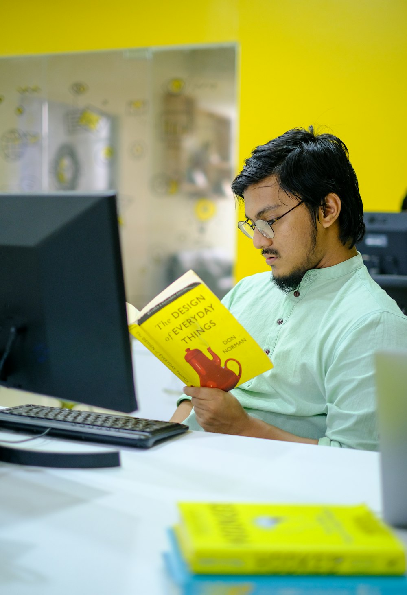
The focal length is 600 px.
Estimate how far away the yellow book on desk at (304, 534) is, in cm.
65.7
